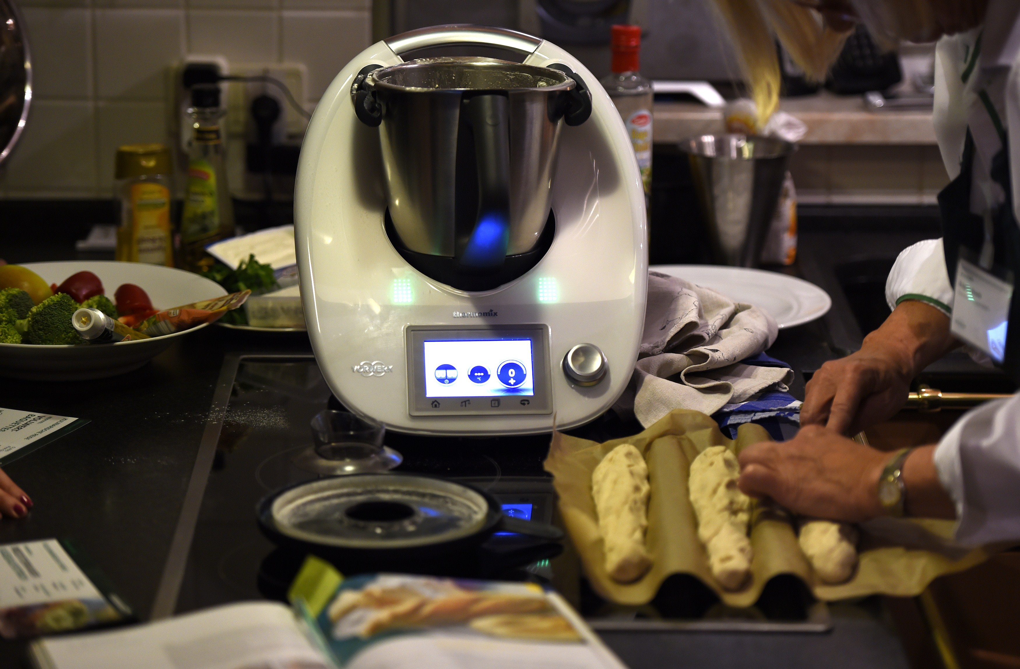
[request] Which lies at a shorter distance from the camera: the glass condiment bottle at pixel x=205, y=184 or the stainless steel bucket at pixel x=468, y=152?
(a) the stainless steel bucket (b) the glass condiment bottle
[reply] a
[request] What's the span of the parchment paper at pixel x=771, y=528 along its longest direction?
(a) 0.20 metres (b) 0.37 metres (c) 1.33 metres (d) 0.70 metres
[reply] b
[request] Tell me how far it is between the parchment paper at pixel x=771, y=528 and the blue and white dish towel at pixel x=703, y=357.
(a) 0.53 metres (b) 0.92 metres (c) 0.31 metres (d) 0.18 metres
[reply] c
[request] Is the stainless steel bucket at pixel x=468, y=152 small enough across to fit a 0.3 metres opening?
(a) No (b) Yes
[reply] b
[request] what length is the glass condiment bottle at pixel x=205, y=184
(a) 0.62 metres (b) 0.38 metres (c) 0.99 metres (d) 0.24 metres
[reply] d
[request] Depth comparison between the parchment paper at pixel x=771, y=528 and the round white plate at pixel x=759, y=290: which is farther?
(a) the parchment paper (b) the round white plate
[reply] b
